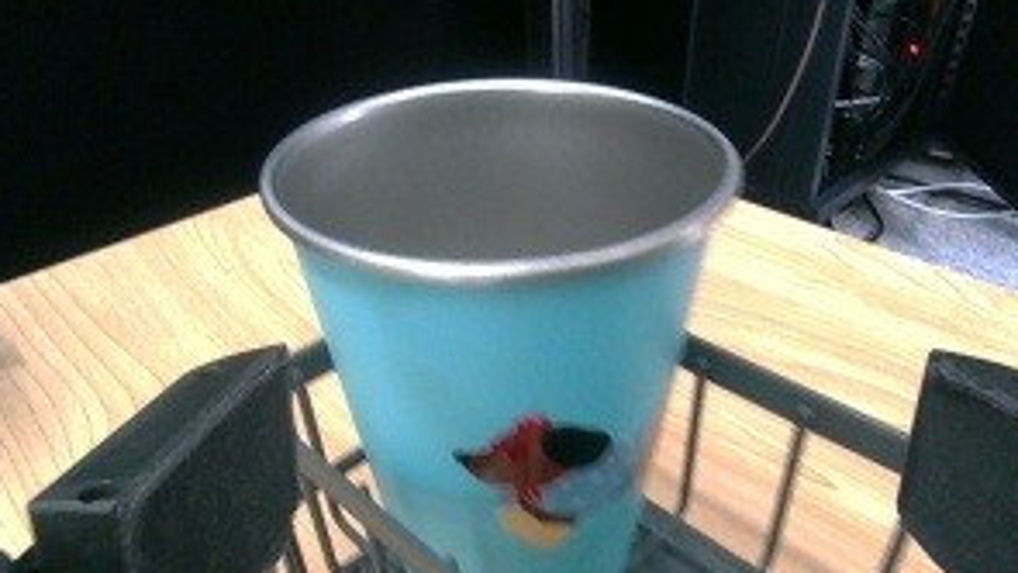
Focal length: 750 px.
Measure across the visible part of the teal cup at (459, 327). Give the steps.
True size ≈ 6.8 cm
Edge pixels: (309, 283), (666, 388)
Size in the image = √((666 - 309)² + (388 - 283)²) = 372 px
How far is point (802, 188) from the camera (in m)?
1.538
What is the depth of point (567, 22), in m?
1.395
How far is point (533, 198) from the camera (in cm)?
18.0
